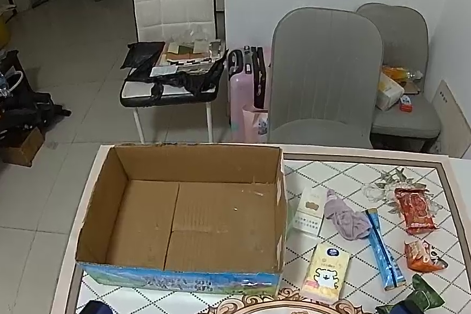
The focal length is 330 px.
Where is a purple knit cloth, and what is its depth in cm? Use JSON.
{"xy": [351, 224], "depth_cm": 60.2}
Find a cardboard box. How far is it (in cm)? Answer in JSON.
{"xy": [18, 148], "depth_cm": 156.1}
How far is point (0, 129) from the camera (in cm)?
140.7
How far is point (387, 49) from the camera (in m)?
1.28
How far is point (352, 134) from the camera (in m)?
1.18
